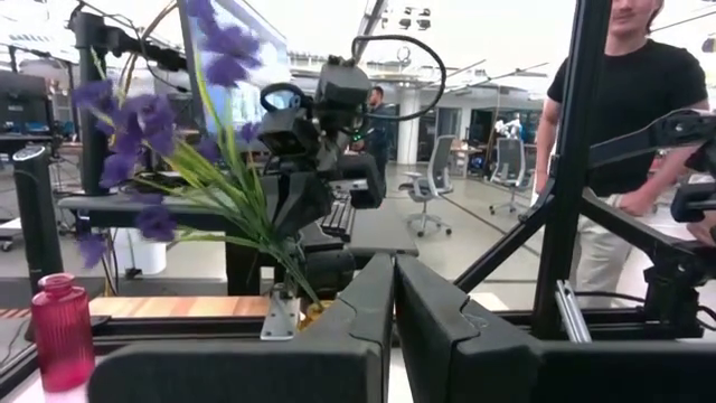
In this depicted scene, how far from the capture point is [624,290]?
69.6 centimetres

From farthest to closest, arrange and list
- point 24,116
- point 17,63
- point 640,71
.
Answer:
point 17,63
point 24,116
point 640,71

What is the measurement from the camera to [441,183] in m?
3.984

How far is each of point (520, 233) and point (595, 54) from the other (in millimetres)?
260

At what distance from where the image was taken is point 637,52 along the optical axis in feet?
3.763

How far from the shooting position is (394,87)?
194.65 inches

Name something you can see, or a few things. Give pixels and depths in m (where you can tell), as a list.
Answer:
- person (627, 123)
- blossoms (133, 123)
- pink bottle (62, 334): 0.412 m

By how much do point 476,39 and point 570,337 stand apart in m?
4.942

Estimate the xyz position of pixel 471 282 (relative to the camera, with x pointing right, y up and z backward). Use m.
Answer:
(0.163, -0.115, -0.534)

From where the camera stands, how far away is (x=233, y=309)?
61.0cm

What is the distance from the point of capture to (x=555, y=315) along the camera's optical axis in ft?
1.803

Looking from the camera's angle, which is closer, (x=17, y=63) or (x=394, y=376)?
(x=394, y=376)

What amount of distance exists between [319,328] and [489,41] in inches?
211.58

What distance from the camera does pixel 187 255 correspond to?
3.115 m

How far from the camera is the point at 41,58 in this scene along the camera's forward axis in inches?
168.18

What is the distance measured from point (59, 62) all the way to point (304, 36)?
10.096ft

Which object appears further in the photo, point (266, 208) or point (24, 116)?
point (24, 116)

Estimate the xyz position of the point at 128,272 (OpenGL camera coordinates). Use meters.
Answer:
(-1.722, -0.500, -2.653)
